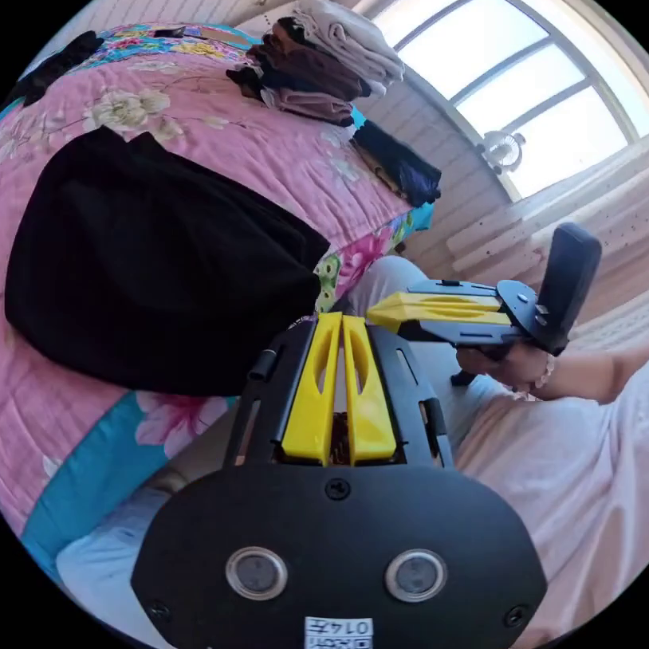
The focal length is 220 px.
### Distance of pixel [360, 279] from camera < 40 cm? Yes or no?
no

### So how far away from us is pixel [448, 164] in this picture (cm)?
123.0 cm

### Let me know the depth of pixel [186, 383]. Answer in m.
0.218 m

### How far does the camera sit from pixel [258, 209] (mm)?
286 mm

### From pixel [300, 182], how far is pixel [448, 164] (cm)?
156.3 cm

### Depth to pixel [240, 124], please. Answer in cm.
34.3 cm

